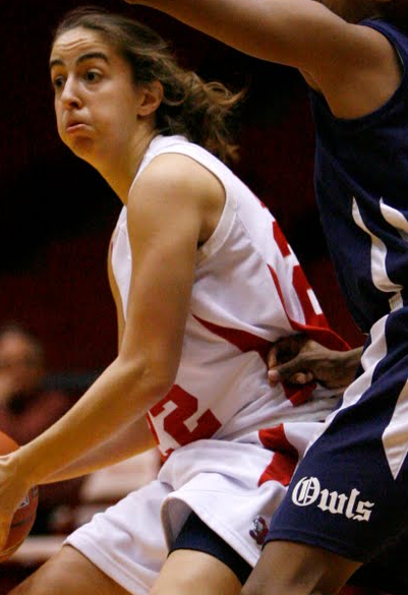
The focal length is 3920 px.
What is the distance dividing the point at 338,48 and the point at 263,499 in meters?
0.79

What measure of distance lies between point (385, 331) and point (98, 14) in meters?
1.15

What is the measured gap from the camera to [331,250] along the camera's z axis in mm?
6256

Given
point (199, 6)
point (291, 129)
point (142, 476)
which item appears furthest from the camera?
point (291, 129)

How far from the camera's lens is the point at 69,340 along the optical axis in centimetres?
2978

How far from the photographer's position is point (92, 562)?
20.9ft

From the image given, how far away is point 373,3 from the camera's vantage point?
20.7 feet

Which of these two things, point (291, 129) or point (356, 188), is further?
point (291, 129)

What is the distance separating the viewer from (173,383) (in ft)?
20.9

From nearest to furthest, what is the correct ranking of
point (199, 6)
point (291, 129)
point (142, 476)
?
point (199, 6), point (142, 476), point (291, 129)

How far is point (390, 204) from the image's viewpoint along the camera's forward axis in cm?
598

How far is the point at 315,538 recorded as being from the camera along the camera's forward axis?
5.74 metres

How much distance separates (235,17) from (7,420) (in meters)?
14.7

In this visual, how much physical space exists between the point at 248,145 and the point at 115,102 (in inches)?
997

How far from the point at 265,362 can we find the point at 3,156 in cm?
2613

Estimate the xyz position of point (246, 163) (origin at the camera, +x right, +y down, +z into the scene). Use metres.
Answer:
(0.34, -1.07, 31.24)

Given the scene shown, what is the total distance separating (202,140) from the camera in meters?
7.01

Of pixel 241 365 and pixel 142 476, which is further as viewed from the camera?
pixel 142 476

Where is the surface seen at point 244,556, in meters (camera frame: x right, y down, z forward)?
(0.06, 0.40, 6.11)

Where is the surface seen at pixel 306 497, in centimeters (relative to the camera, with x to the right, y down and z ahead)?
(15, 30, 579)

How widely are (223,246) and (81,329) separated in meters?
23.4

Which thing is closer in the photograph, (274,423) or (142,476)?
(274,423)

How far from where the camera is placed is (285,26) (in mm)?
5731
